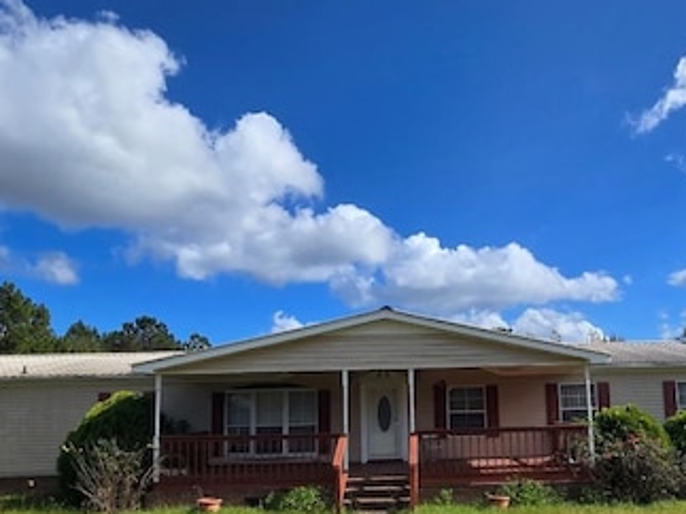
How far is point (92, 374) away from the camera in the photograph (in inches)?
811

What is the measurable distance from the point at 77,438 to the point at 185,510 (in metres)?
3.09

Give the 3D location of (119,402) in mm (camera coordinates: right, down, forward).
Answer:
(-4419, 2906, 17364)

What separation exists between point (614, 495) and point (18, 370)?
1435cm

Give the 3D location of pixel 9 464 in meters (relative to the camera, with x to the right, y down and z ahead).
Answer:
(-7.83, 4.89, 20.77)

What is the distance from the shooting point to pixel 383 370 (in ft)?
57.0

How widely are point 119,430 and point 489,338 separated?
7.44 meters

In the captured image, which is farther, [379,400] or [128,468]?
[379,400]

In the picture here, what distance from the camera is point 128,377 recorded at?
20.6m

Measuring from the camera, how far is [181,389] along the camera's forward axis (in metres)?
20.6

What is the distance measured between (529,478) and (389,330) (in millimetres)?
3905

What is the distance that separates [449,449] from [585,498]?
356 centimetres

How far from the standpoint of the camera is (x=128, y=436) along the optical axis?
16902 mm

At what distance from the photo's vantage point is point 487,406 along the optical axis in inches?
773

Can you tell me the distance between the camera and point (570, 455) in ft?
53.5

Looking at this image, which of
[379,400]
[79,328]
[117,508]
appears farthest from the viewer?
[79,328]

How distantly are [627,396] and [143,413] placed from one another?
36.6ft

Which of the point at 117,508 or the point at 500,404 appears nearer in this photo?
the point at 117,508

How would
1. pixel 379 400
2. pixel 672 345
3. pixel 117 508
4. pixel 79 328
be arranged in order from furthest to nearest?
1. pixel 79 328
2. pixel 672 345
3. pixel 379 400
4. pixel 117 508

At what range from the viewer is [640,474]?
15.0m

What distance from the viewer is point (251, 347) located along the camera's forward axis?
55.2 ft

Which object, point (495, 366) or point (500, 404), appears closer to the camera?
point (495, 366)

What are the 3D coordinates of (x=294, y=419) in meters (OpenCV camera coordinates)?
(-1.09, 3.74, 19.71)
